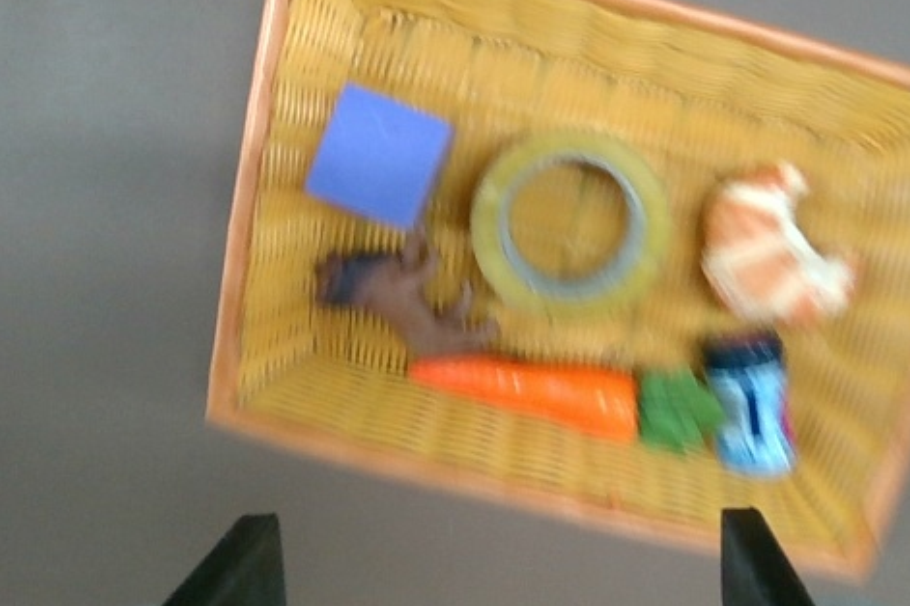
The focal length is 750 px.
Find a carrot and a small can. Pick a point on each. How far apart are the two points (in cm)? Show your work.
Carrot: pixel (594, 400), depth ≈ 44.4 cm
Small can: pixel (748, 381), depth ≈ 43.4 cm
Offset in the image plane ≈ 9.0 cm
Depth offset = 44.4 − 43.4 = 1.0 cm
Straight-line distance = √(offset in the image plane² + depth offset²) = √(9.0² + 1.0²) = 9.1 cm
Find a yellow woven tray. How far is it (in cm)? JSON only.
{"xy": [512, 49], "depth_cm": 44.4}
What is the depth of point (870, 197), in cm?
45.2
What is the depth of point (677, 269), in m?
0.466
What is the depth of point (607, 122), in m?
0.453
